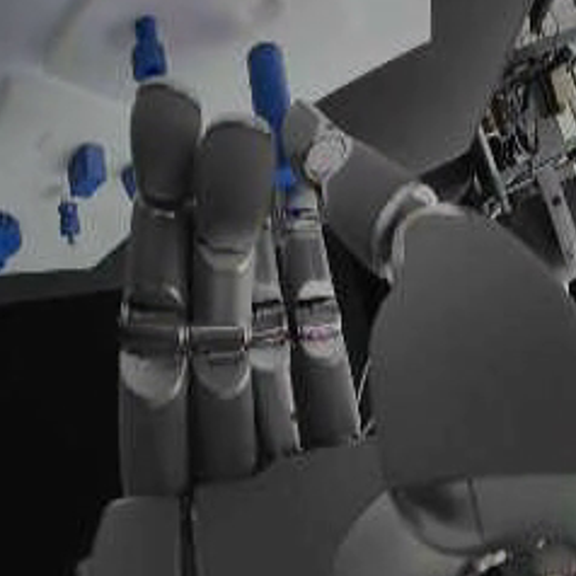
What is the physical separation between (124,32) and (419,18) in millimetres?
162

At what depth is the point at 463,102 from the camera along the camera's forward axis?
312 millimetres

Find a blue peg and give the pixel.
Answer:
(269, 85)

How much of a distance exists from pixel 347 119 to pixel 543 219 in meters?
1.107

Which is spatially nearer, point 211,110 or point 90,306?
point 211,110

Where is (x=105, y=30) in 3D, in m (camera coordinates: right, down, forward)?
(-0.076, -0.077, 0.103)

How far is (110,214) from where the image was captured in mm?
259

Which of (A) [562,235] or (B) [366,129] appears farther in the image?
(A) [562,235]

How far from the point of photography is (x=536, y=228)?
95.7 cm

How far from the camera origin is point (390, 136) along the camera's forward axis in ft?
1.127

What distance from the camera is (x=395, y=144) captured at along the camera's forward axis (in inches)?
14.49

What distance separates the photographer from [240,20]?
0.411ft

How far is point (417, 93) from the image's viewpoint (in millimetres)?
261

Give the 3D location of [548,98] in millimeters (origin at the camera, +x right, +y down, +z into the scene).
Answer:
(987, -591, 891)

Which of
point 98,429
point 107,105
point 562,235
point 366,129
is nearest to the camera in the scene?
point 107,105

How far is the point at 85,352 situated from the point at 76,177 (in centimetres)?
34.8

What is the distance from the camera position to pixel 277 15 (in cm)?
13.0

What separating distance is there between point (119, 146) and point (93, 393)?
1.165 feet
